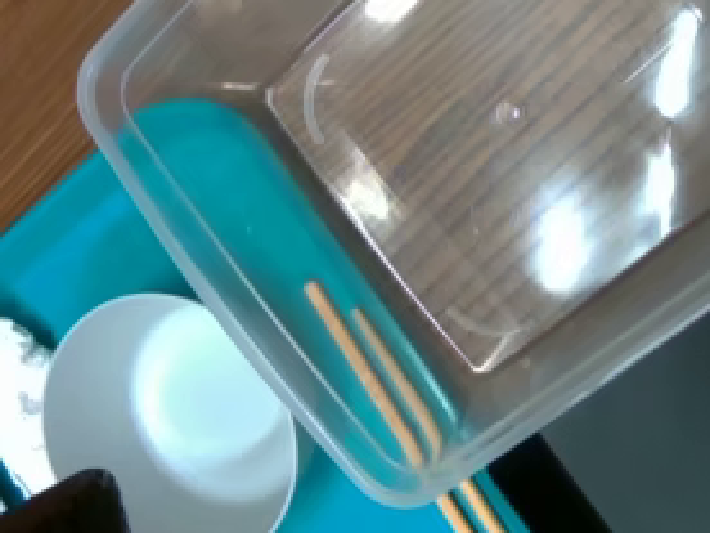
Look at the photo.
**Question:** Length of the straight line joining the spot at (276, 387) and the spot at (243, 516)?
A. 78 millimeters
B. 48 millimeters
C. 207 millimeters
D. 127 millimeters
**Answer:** D

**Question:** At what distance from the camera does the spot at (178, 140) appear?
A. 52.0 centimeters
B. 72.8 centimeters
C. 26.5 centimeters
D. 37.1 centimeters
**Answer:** D

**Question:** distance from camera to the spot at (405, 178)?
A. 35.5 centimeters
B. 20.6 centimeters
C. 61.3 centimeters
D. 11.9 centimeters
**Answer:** A

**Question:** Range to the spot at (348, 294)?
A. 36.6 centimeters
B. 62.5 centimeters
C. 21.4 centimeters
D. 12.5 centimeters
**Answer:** A

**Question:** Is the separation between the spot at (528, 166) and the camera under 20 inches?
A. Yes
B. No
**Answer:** A

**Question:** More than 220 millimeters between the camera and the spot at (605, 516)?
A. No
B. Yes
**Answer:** B

